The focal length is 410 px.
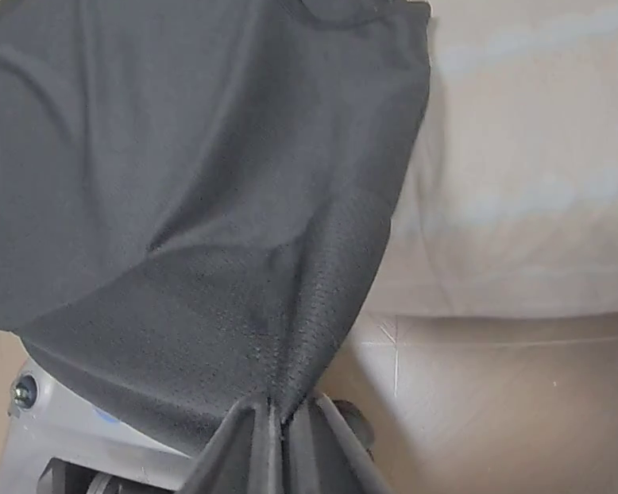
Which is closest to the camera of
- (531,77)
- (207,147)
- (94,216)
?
(531,77)

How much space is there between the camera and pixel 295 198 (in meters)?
0.187

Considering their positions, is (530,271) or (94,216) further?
(94,216)

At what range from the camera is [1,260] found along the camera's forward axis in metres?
0.249

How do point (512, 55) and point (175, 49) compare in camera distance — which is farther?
point (175, 49)

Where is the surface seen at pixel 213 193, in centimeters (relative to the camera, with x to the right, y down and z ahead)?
(-4.8, -2.6, 20.0)

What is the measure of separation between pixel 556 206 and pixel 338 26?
0.473 feet

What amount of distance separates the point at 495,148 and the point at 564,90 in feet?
0.141

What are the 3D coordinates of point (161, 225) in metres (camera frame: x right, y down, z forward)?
(-0.076, -0.010, 0.206)

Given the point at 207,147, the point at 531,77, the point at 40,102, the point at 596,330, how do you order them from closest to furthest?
the point at 531,77, the point at 207,147, the point at 40,102, the point at 596,330

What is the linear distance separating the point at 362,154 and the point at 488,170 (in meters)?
0.056

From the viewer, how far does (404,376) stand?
1.826 feet

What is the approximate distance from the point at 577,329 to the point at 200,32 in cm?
54.9

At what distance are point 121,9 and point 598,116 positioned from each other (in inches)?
13.58

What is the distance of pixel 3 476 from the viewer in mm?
441

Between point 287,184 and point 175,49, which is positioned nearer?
point 287,184

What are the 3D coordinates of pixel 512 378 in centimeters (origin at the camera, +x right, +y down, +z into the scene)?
(25.8, 17.1, 49.8)

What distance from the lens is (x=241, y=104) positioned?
0.200 metres

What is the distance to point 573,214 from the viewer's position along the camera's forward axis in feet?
0.551

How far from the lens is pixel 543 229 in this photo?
0.586 feet

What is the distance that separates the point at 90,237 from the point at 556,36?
281 millimetres

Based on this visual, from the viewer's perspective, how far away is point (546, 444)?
1.536 ft

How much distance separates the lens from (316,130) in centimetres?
19.1
